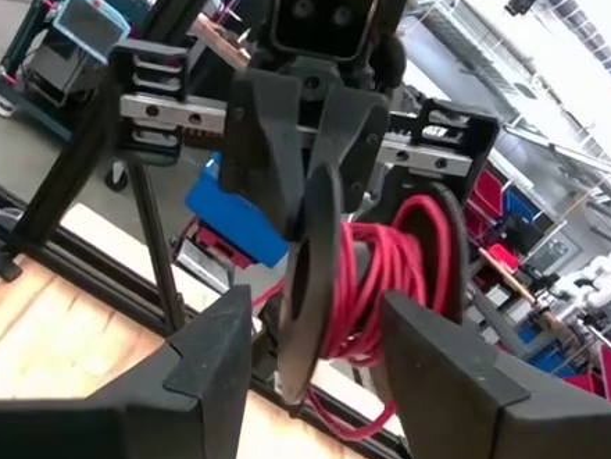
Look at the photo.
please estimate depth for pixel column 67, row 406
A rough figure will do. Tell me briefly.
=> From the viewpoint of this photo, pixel column 67, row 406 is 35 millimeters away.
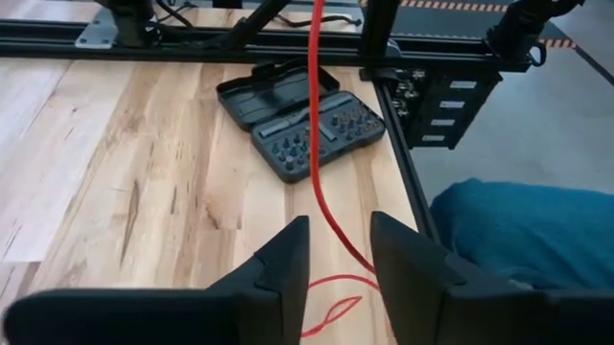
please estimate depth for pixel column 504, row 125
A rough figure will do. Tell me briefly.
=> From the viewpoint of this photo, pixel column 504, row 125 is 1636 millimeters away.
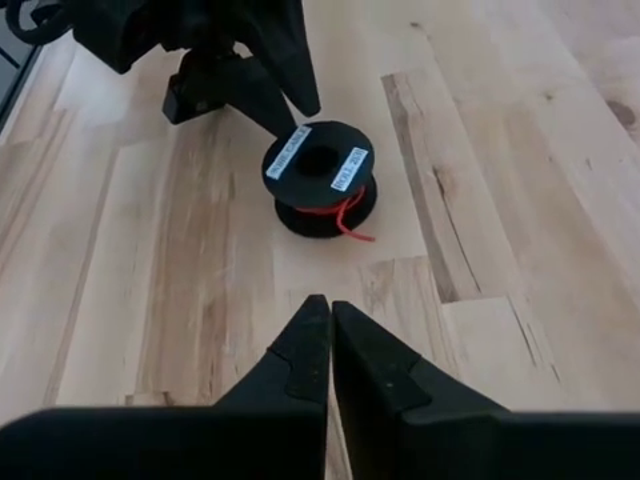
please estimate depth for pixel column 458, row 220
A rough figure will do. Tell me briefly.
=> From the viewpoint of this photo, pixel column 458, row 220 is 257 millimeters away.
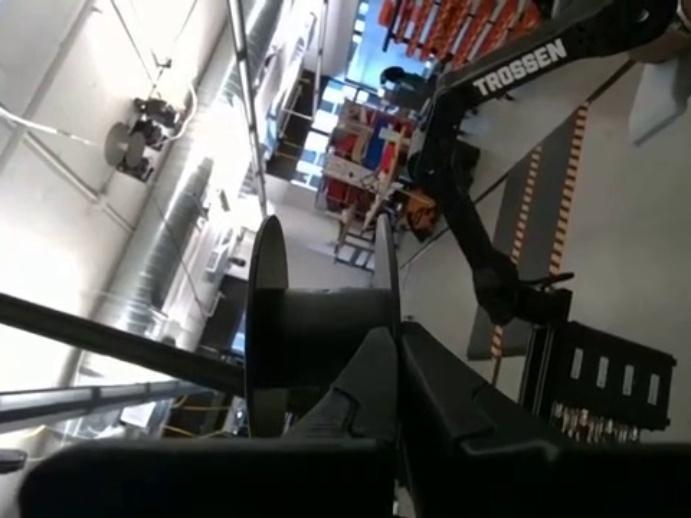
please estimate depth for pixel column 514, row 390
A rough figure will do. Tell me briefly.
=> From the viewpoint of this photo, pixel column 514, row 390 is 2352 millimeters away.
